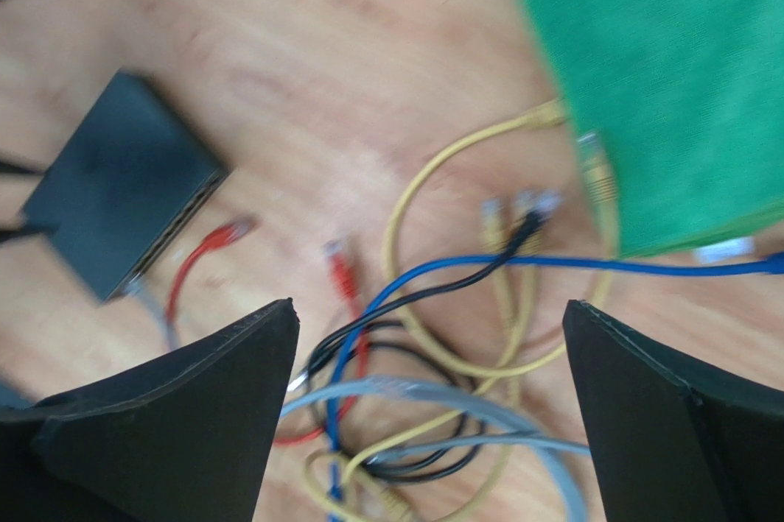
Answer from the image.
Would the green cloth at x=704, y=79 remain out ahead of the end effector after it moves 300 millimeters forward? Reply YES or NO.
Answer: NO
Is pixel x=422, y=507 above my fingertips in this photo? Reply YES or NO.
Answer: NO.
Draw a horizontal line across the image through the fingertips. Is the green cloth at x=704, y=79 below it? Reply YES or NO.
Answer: NO.
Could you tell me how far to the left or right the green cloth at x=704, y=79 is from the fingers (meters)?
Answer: About 0.157 meters to the right.
